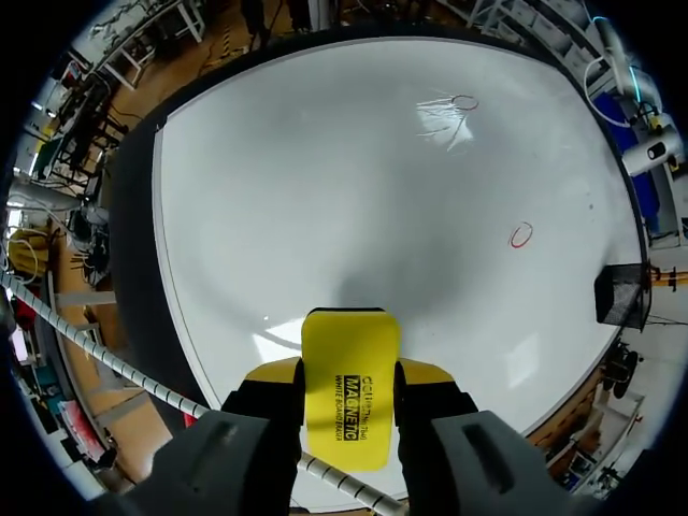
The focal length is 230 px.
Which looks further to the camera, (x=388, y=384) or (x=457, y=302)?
(x=457, y=302)

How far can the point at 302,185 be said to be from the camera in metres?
0.18

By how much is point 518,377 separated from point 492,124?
0.29 meters

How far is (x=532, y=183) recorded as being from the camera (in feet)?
0.60

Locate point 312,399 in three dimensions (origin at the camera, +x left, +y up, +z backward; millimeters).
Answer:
(18, -64, -92)

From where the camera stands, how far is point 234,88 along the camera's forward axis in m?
0.19

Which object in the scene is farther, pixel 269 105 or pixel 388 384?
pixel 269 105

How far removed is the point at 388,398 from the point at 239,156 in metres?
0.23

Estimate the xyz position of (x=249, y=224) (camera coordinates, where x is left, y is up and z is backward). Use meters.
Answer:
(0.087, 0.034, -0.182)

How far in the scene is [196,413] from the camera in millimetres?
164

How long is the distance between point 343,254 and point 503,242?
15.3cm

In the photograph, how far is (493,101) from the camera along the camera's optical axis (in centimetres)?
19.1

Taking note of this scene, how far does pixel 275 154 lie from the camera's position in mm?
186

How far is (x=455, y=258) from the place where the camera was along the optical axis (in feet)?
0.59

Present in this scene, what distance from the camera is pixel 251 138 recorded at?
0.19 metres

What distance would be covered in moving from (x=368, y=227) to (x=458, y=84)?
0.23 metres
